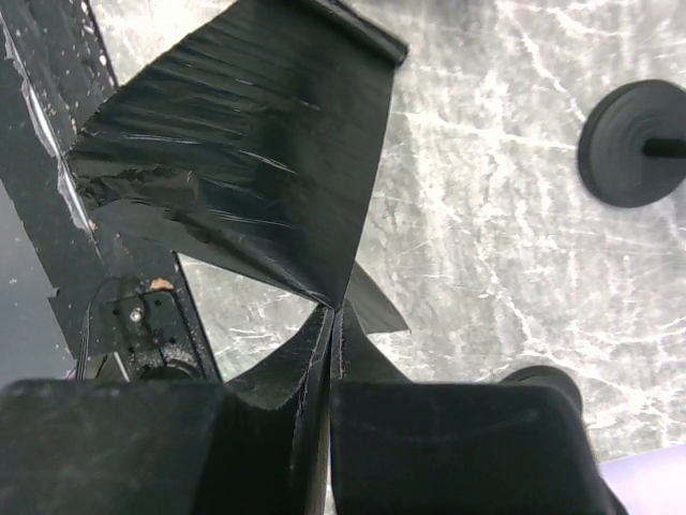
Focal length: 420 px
Prompt: Which one is farther, camera-wise: the spot at column 643, row 410 or the spot at column 273, row 319? Use a full sentence.
Response: Comparing the spot at column 643, row 410 with the spot at column 273, row 319, the object at greater depth is the spot at column 643, row 410.

Prompt: how far away is the spot at column 409, row 127 from the camera in this shot
No need to be exact. Use a full sentence.
Response: Relative to the camera, the spot at column 409, row 127 sits at a depth of 373 mm.

Prompt: Which would the camera see as farther away: the spot at column 31, row 148 or the spot at column 558, row 209? Use a full sentence.
Response: In terms of distance to the camera, between the spot at column 31, row 148 and the spot at column 558, row 209 the larger belongs to the spot at column 558, row 209.

Prompt: At what distance from the camera does the spot at column 232, row 335 appear? No need to be exact. Use a full sentence.
Response: The camera is separated from the spot at column 232, row 335 by 417 mm.

Prompt: camera to the spot at column 18, row 150 distance pls
No need to be exact. Use a full sentence.
Response: In camera coordinates, the spot at column 18, row 150 has a depth of 345 mm.

